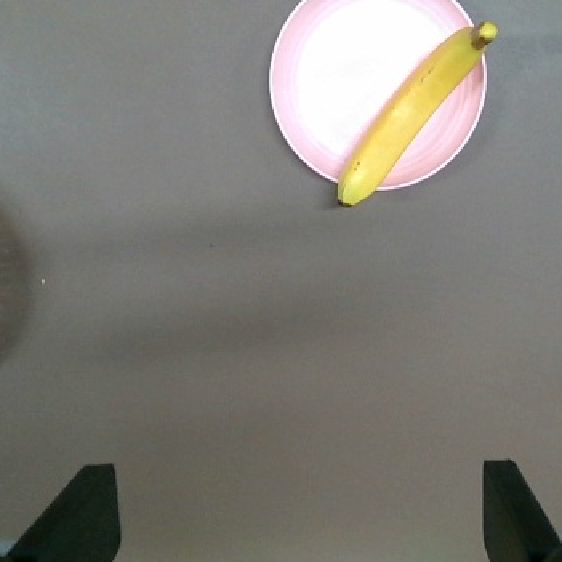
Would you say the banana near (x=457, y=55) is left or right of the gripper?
Right
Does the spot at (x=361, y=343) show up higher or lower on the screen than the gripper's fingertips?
Higher
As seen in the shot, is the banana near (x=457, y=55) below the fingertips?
No
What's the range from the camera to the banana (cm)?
About 51.7 cm
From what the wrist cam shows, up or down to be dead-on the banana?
Up
